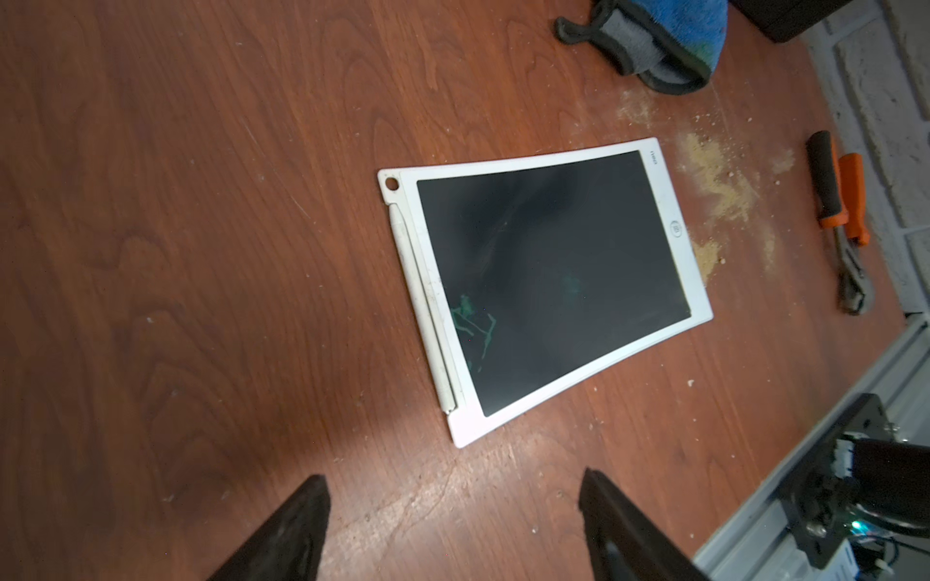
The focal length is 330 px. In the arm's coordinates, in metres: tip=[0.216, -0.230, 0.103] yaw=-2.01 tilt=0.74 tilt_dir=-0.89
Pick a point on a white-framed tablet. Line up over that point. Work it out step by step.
White-framed tablet: at (550, 265)
Going straight down, the gripper lands at: (395, 429)
Error right in the picture: about 0.105 m
Error up in the picture: about 0.096 m
Picture right, in the arm's axes = (cos(yaw), sin(yaw)) = (cos(-2.01), sin(-2.01)) = (-0.425, -0.905)
Picture up, in the arm's axes = (-sin(yaw), cos(yaw)) = (0.905, -0.425)
Move = error right * picture right + error up * picture up = 0.105 * (-0.425, -0.905) + 0.096 * (0.905, -0.425) = (0.042, -0.136) m
New position = tip + move = (0.216, -0.230) + (0.042, -0.136) = (0.258, -0.366) m
Distance to move = sqrt(0.042^2 + (-0.136)^2) = 0.142 m
Lined up already (within 0.02 m)? 0.142 >= 0.02, so no
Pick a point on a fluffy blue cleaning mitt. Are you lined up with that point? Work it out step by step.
Fluffy blue cleaning mitt: at (660, 39)
Going straight down, the gripper lands at: (395, 429)
Error right in the picture: about 0.211 m
Error up in the picture: about 0.286 m
Picture right, in the arm's axes = (cos(yaw), sin(yaw)) = (cos(-2.01), sin(-2.01)) = (-0.425, -0.905)
Picture up, in the arm's axes = (-sin(yaw), cos(yaw)) = (0.905, -0.425)
Move = error right * picture right + error up * picture up = 0.211 * (-0.425, -0.905) + 0.286 * (0.905, -0.425) = (0.169, -0.313) m
New position = tip + move = (0.216, -0.230) + (0.169, -0.313) = (0.385, -0.543) m
Distance to move = sqrt(0.169^2 + (-0.313)^2) = 0.356 m
Lined up (within 0.02 m)? 0.356 >= 0.02, so no
